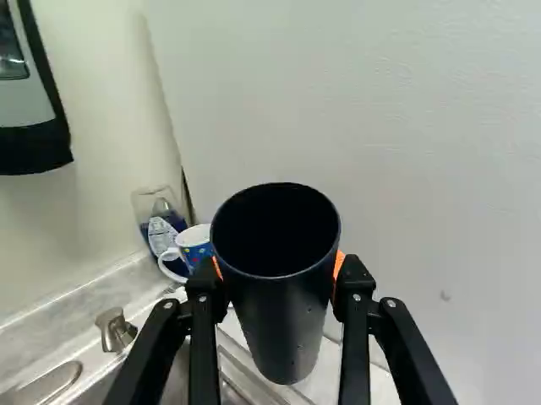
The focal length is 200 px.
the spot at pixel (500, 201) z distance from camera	159 millimetres
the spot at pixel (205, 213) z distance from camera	459 millimetres
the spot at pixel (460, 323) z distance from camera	208 millimetres
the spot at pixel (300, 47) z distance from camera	212 millimetres
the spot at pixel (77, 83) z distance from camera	330 millimetres
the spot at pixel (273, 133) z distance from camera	270 millimetres
